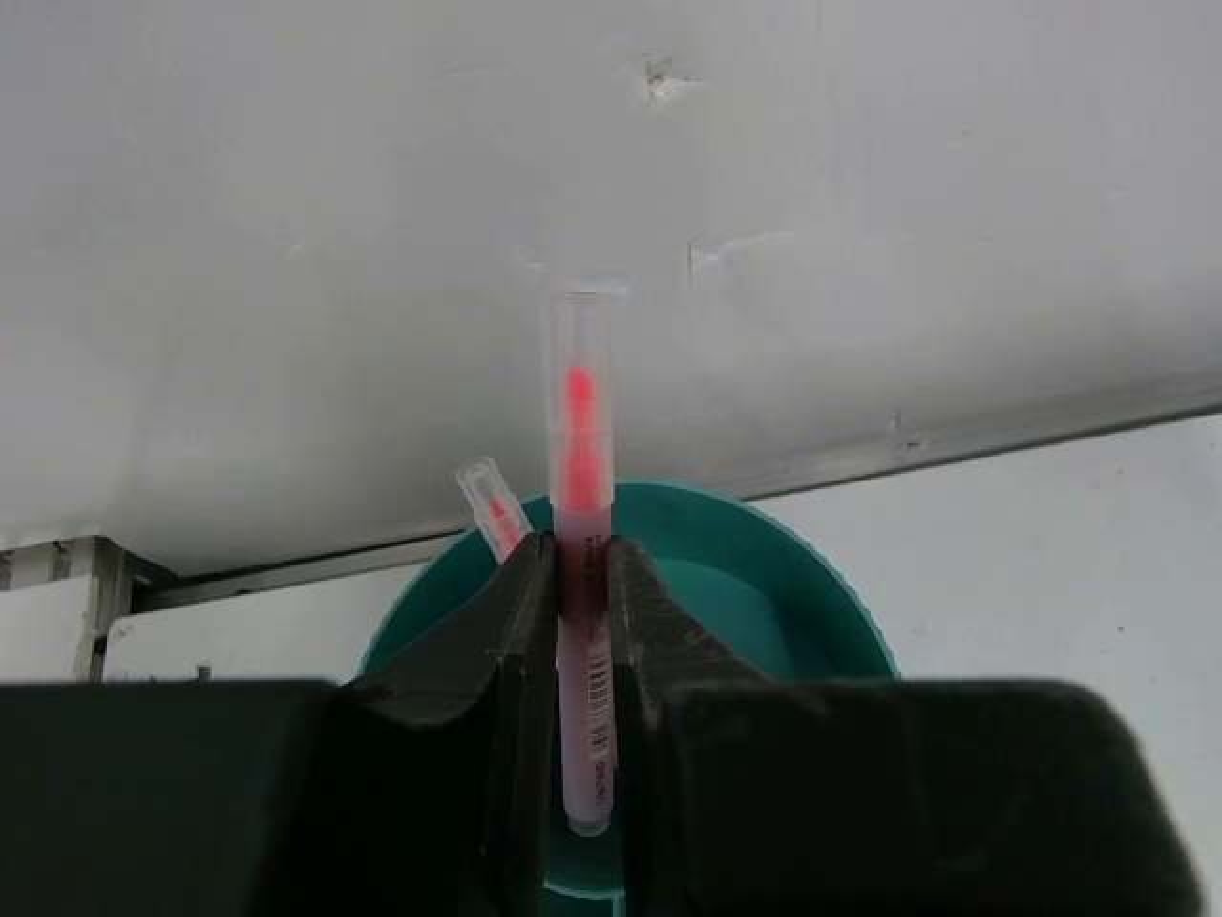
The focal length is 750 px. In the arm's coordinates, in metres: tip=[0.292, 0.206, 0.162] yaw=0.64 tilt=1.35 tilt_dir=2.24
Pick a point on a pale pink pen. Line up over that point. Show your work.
Pale pink pen: at (579, 344)
Where the gripper would land: (587, 550)
Gap right in the picture: about 0.004 m
Gap up in the picture: about 0.026 m
Picture right, in the arm's axes = (cos(yaw), sin(yaw)) = (cos(0.64), sin(0.64)) = (0.802, 0.597)
Picture up, in the arm's axes = (-sin(yaw), cos(yaw)) = (-0.597, 0.802)
Move = gap right * picture right + gap up * picture up = 0.004 * (0.802, 0.597) + 0.026 * (-0.597, 0.802) = (-0.012, 0.023) m
Goal = tip + move = (0.292, 0.206) + (-0.012, 0.023) = (0.280, 0.229) m
Length of the move = sqrt((-0.012)^2 + 0.023^2) = 0.026 m
Lined up already (within 0.02 m)? 0.026 >= 0.02, so no
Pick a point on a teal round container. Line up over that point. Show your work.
Teal round container: at (736, 568)
Where the gripper would land: (587, 550)
Gap right in the picture: about 0.033 m
Gap up in the picture: about 0.026 m (as if seen from straight overhead; perspective puts the point's pixel below the landing spot)
Picture right, in the arm's axes = (cos(yaw), sin(yaw)) = (cos(0.64), sin(0.64)) = (0.802, 0.597)
Picture up, in the arm's axes = (-sin(yaw), cos(yaw)) = (-0.597, 0.802)
Move = gap right * picture right + gap up * picture up = 0.033 * (0.802, 0.597) + 0.026 * (-0.597, 0.802) = (0.011, 0.041) m
Goal = tip + move = (0.292, 0.206) + (0.011, 0.041) = (0.303, 0.247) m
Length of the move = sqrt(0.011^2 + 0.041^2) = 0.042 m
Lined up already (within 0.02 m)? 0.042 >= 0.02, so no
